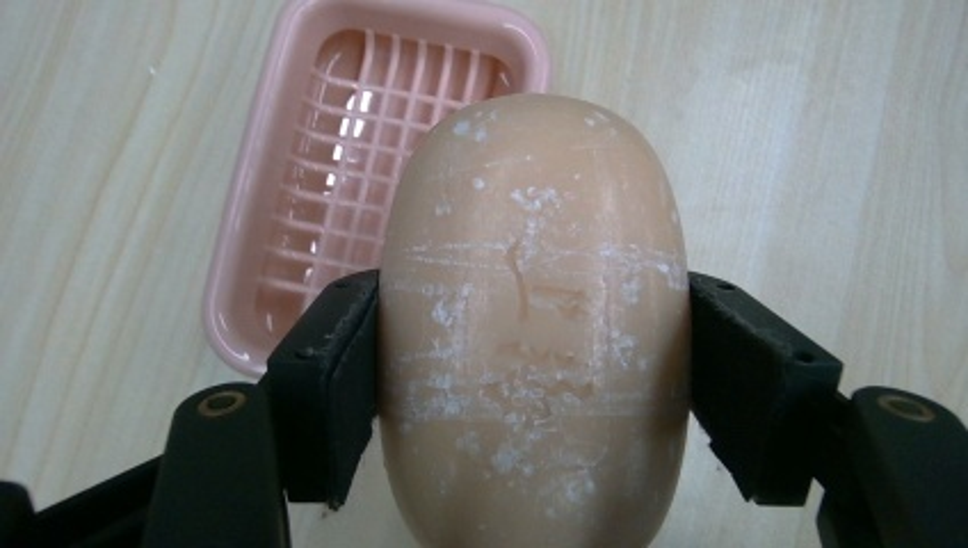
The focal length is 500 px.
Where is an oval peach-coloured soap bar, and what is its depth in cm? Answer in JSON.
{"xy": [535, 288], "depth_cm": 7.5}
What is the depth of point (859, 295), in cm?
17.4
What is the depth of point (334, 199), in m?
0.159
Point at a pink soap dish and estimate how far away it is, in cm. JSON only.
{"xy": [377, 62], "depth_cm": 16.4}
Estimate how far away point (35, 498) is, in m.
0.165
